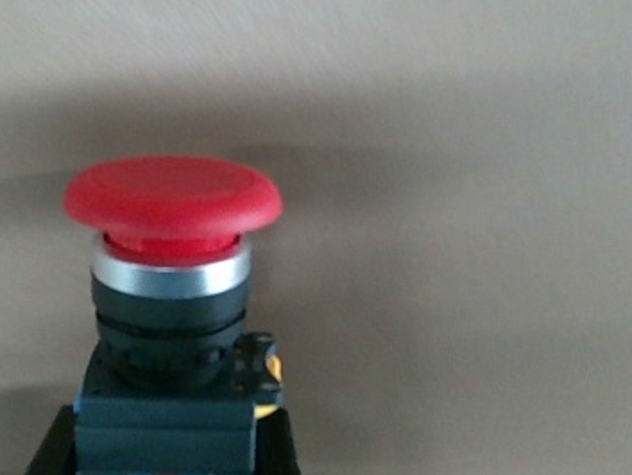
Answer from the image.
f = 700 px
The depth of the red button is twelve centimetres.
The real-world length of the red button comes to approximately four centimetres.
